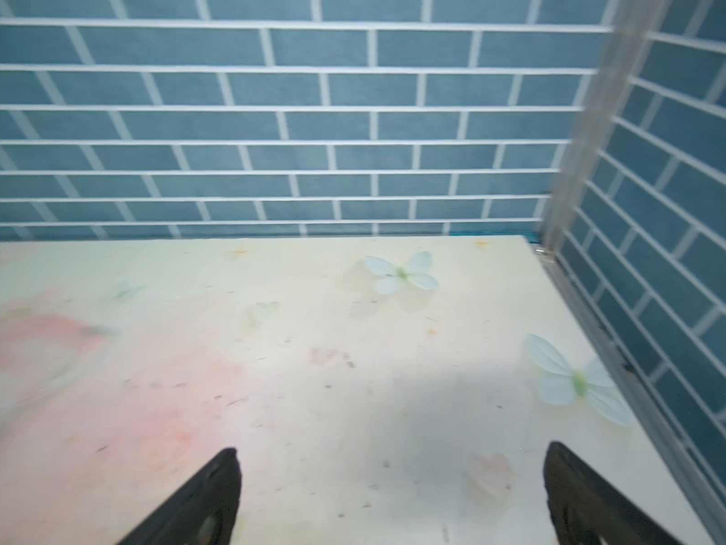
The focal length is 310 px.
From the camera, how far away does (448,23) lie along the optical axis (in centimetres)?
34.6

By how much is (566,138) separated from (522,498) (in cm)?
42.9

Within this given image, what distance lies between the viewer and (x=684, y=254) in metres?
0.289

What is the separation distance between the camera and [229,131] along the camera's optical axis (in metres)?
0.441

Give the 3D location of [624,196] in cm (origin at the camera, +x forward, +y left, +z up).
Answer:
(36.2, -32.7, 8.9)

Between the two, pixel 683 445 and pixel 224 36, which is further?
pixel 224 36

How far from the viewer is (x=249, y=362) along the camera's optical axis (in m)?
0.341

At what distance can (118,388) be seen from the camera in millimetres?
326

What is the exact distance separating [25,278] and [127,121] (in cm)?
24.6

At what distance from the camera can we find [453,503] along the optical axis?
234 mm

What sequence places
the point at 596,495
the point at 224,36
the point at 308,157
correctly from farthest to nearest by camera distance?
the point at 308,157 > the point at 224,36 > the point at 596,495

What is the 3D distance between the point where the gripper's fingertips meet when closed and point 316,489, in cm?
19.6

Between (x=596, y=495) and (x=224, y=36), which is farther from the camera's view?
(x=224, y=36)

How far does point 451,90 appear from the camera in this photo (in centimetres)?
38.6

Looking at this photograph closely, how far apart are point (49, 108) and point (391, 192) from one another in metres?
0.460

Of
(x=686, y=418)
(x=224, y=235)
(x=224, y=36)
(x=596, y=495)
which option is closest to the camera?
(x=596, y=495)

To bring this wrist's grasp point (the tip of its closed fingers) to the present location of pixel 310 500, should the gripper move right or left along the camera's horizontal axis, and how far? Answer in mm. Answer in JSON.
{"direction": "left", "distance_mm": 48}

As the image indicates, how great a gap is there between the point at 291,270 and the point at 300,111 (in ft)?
0.657

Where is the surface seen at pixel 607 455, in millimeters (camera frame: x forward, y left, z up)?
(250, -217, -151)

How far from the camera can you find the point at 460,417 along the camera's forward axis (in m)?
0.284

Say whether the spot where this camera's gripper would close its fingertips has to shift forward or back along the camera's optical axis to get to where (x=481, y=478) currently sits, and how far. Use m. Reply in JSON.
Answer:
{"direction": "forward", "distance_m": 0.152}

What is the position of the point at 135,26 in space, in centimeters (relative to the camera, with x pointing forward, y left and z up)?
(37.8, 25.6, 26.1)

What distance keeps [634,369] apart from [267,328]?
1.484 feet

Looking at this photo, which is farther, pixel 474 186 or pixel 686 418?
pixel 474 186

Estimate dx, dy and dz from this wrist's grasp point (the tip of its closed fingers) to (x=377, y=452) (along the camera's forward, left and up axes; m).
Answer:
(0.173, -0.008, -0.096)

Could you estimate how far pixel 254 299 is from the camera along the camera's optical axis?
1.348ft

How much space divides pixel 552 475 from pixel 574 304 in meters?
0.405
